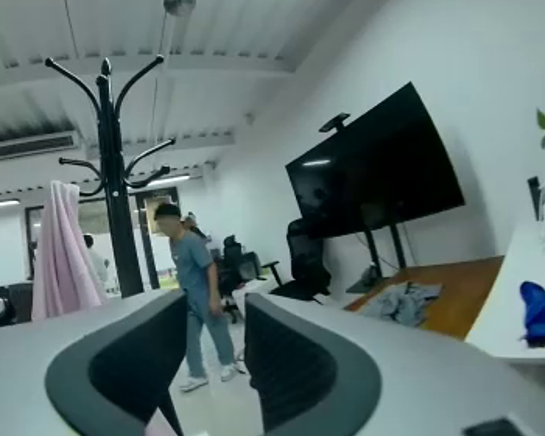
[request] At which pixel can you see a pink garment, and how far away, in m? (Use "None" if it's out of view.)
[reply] [63, 257], 0.31 meters
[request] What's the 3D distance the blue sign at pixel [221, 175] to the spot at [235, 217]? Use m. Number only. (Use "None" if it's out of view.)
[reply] None
